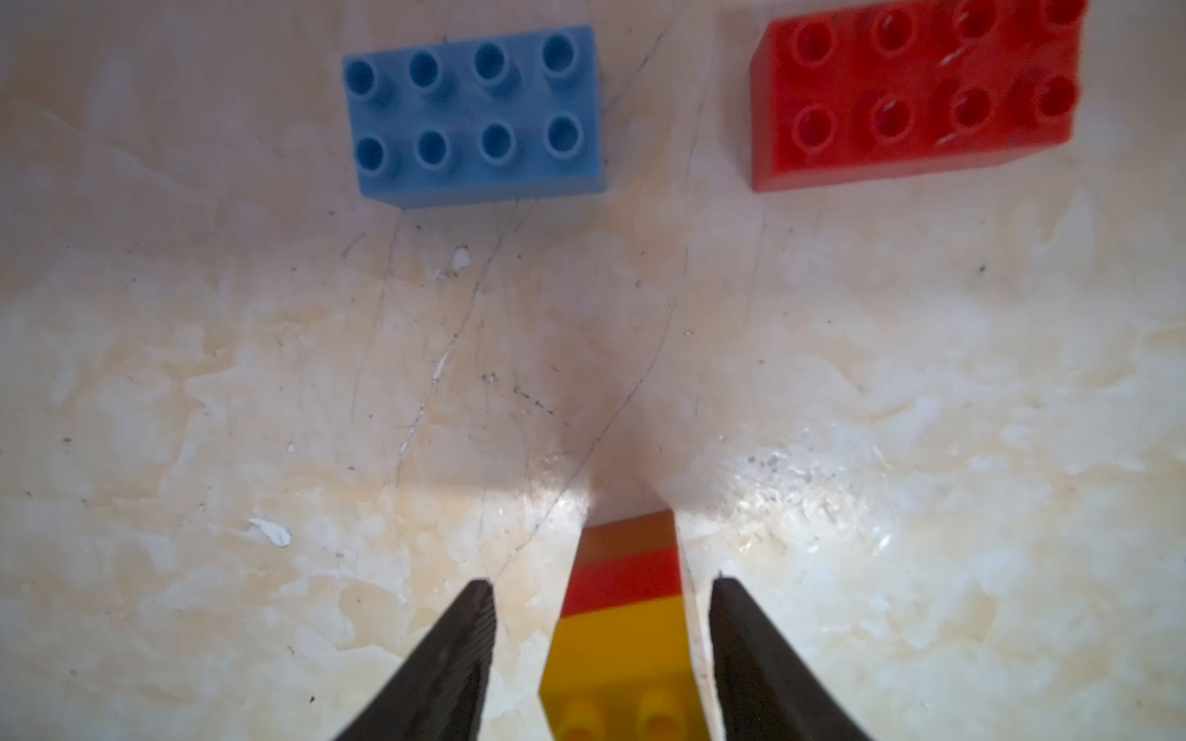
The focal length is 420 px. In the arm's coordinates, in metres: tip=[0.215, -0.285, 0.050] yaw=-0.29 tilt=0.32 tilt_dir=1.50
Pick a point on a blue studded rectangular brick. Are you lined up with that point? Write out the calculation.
Blue studded rectangular brick: pixel (475, 117)
Where the gripper would land: (600, 602)
Error right in the image ≈ -0.032 m
Error up in the image ≈ 0.106 m
Image right, in the arm's axes = (cos(yaw), sin(yaw)) = (cos(-0.29), sin(-0.29)) = (0.958, -0.286)
Image up, in the arm's axes = (-sin(yaw), cos(yaw)) = (0.286, 0.958)
Move = error right · image right + error up · image up = -0.032 · (0.958, -0.286) + 0.106 · (0.286, 0.958) = (0.000, 0.111) m
Goal = tip + move = (0.215, -0.285) + (0.000, 0.111) = (0.215, -0.174) m
Distance to move = √(0.000² + 0.111²) = 0.111 m
Lined up (within 0.02 m)? 0.111 ≥ 0.02, so no
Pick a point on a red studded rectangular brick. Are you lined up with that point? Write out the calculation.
Red studded rectangular brick: pixel (928, 86)
Where the gripper would land: (600, 602)
Error right in the image ≈ 0.072 m
Error up in the image ≈ 0.108 m
Image right, in the arm's axes = (cos(yaw), sin(yaw)) = (cos(-0.29), sin(-0.29)) = (0.958, -0.286)
Image up, in the arm's axes = (-sin(yaw), cos(yaw)) = (0.286, 0.958)
Move = error right · image right + error up · image up = 0.072 · (0.958, -0.286) + 0.108 · (0.286, 0.958) = (0.100, 0.083) m
Goal = tip + move = (0.215, -0.285) + (0.100, 0.083) = (0.315, -0.202) m
Distance to move = √(0.100² + 0.083²) = 0.130 m
Lined up (within 0.02 m)? 0.130 ≥ 0.02, so no
